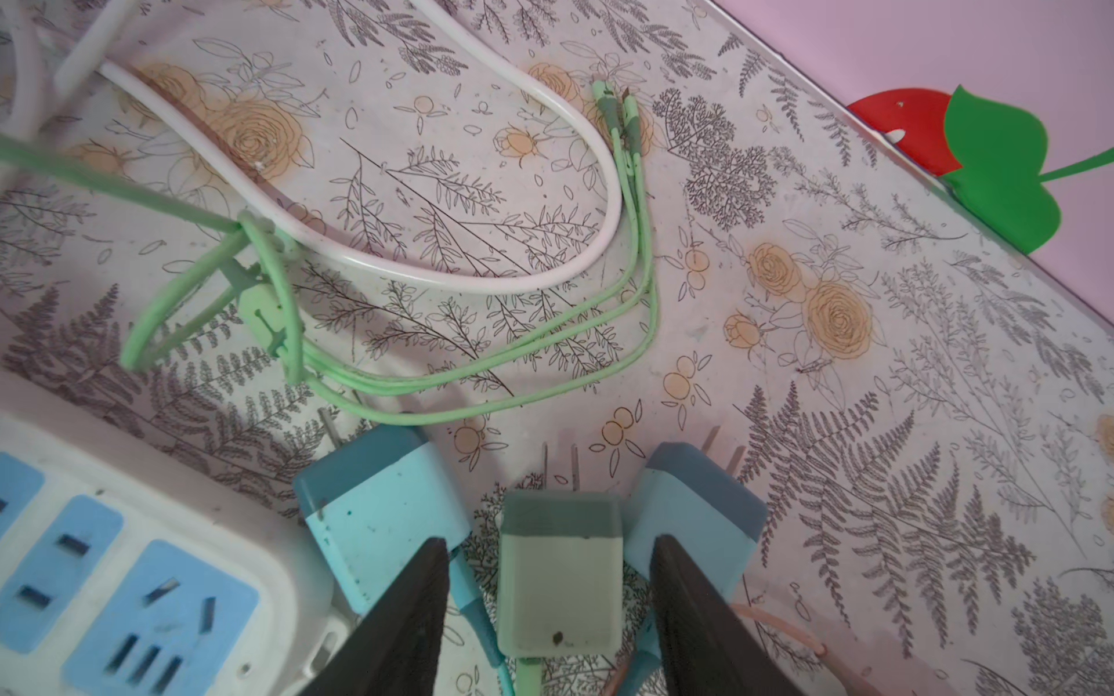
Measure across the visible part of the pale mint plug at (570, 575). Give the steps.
Actual span ≈ 4.0 cm
Edge pixels: (498, 575), (622, 575)
Span in the image = 622 - 498 = 124 px
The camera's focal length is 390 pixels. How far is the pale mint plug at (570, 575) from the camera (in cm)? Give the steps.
Distance from the camera = focal length · actual span / span in the image = 390 · 4.0 / 124 = 12.6 cm
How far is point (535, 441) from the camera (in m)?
0.161
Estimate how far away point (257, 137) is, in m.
0.172
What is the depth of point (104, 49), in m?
0.159
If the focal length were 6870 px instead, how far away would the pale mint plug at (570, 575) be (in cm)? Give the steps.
Distance from the camera = focal length · actual span / span in the image = 6870 · 4.0 / 124 = 221.6 cm
